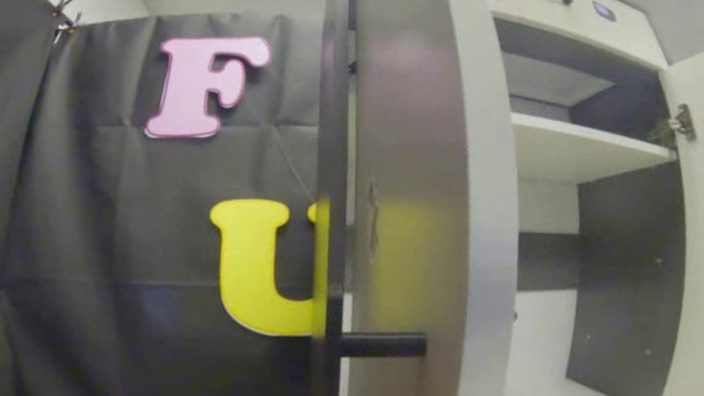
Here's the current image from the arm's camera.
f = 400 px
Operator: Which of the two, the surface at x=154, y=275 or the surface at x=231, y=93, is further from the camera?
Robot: The surface at x=231, y=93 is the farther one.
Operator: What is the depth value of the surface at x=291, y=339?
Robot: The surface at x=291, y=339 sits about 0.633 metres away.
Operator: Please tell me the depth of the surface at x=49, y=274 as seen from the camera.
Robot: Close to 0.580 metres.
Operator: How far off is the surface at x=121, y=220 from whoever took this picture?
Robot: About 0.654 metres.
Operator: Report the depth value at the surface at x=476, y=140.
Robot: The camera is 0.114 metres from the surface at x=476, y=140.
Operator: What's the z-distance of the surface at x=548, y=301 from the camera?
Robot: The surface at x=548, y=301 sits about 0.572 metres away.
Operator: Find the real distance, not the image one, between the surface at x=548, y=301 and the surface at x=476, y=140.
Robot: My estimate is 0.578 metres.
